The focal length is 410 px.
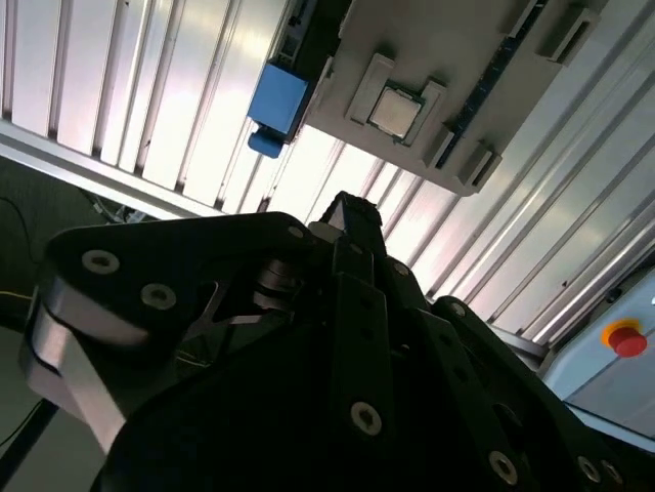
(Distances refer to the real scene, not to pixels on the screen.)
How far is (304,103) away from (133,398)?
0.510ft

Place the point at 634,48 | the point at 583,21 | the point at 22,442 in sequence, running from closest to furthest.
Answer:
the point at 583,21 < the point at 634,48 < the point at 22,442

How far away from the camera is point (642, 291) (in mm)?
379

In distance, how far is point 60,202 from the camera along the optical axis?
1347mm

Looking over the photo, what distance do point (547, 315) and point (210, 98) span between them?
1.352 feet

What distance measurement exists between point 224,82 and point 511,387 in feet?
1.05

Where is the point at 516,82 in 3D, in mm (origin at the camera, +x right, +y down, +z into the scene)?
(151, -128, 319)

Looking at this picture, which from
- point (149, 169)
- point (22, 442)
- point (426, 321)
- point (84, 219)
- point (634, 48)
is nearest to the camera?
point (426, 321)

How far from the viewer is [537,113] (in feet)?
1.11

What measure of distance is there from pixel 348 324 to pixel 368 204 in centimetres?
9.2

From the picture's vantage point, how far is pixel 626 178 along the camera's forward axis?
363 mm

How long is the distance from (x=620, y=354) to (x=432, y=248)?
0.680ft

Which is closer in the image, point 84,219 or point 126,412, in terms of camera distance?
point 126,412

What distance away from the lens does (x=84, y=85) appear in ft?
1.13

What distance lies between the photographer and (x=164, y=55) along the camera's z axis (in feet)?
1.08

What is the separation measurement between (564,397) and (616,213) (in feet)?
0.70

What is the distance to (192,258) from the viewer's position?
8.6cm

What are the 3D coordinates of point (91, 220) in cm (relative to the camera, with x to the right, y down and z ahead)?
(-79.9, -7.9, 137.6)

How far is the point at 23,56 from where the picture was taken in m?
0.33

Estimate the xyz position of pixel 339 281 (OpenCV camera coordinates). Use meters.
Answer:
(0.003, 0.009, 0.097)

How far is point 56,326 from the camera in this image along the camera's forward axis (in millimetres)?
70

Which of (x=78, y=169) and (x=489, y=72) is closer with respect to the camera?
(x=489, y=72)

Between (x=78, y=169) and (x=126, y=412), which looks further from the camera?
(x=78, y=169)
